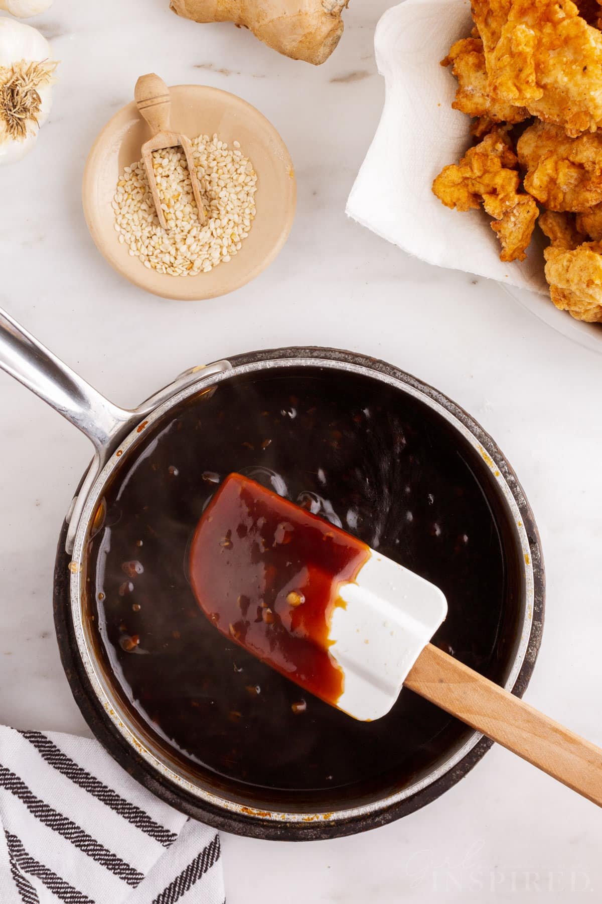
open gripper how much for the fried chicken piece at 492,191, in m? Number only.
0.026
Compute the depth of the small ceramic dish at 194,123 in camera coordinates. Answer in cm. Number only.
38.0
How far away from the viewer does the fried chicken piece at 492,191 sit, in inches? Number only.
13.7
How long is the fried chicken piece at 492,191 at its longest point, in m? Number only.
0.045
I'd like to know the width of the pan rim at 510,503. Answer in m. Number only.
0.181
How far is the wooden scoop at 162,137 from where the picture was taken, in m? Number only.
0.368
